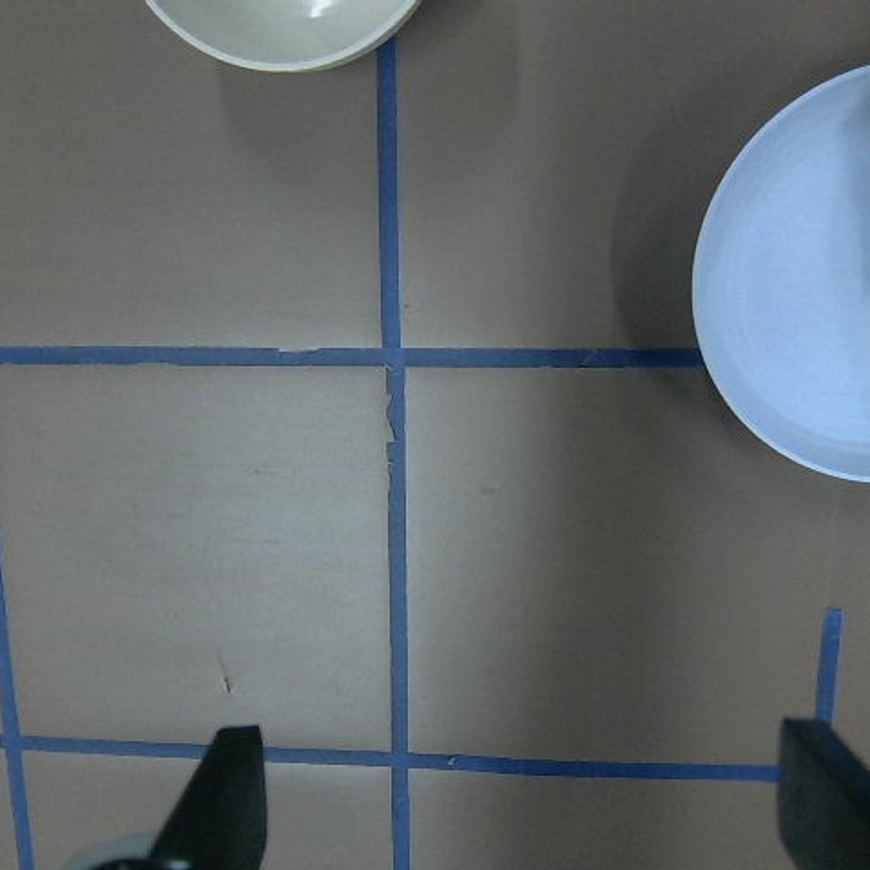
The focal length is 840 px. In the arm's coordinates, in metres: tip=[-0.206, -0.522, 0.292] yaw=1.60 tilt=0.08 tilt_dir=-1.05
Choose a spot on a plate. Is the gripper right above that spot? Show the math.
Plate: at (818, 222)
Where the gripper would land: (518, 458)
Error right in the picture ~ 0.152 m
Error up in the picture ~ 0.122 m
Picture right, in the arm's axes = (cos(yaw), sin(yaw)) = (cos(1.60), sin(1.60)) = (-0.029, 1.000)
Picture up, in the arm's axes = (-sin(yaw), cos(yaw)) = (-1.000, -0.029)
Move = error right * picture right + error up * picture up = 0.152 * (-0.029, 1.000) + 0.122 * (-1.000, -0.029) = (-0.126, 0.148) m
Target = tip + move = (-0.206, -0.522) + (-0.126, 0.148) = (-0.332, -0.374) m
Length of the move = sqrt((-0.126)**2 + 0.148**2) = 0.194 m
Lined up (within 0.02 m)? 0.194 >= 0.02, so no
